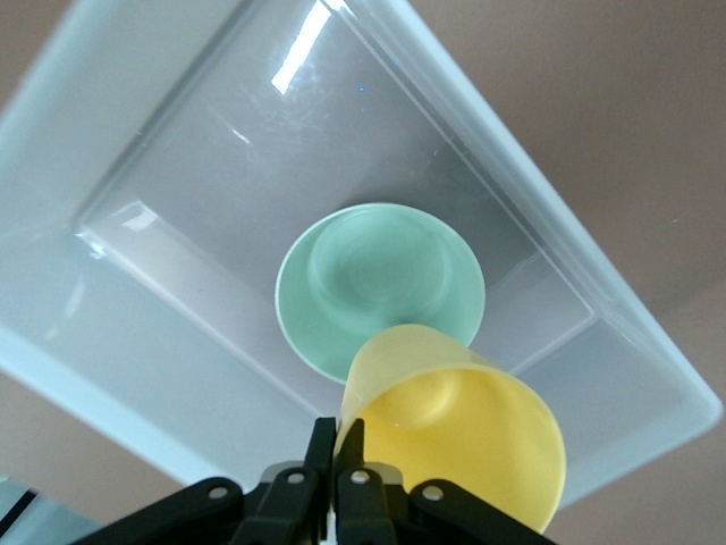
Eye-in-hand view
Question: Estimate the camera's range to the spot at (x=484, y=226). Reply in plain English.
Answer: That's 28.1 cm.

Question: the camera and the spot at (x=478, y=256) more than 60 cm apart? True or false?
Answer: False

Question: What's farther from the viewpoint: the spot at (x=92, y=116) or the spot at (x=634, y=502)? Reply in plain English.
Answer: The spot at (x=634, y=502) is more distant.

Question: If I'm looking through this camera, how far away is the spot at (x=439, y=17)? Reply in plain English.
Answer: Somewhere near 23.3 cm.

Question: closer one? the spot at (x=448, y=24) / the spot at (x=157, y=49)
Reply in plain English.
Answer: The spot at (x=157, y=49), it seems.

Question: Now find how far the spot at (x=92, y=116) is from the spot at (x=439, y=17). Reply in plain English.
Answer: 18.1 cm

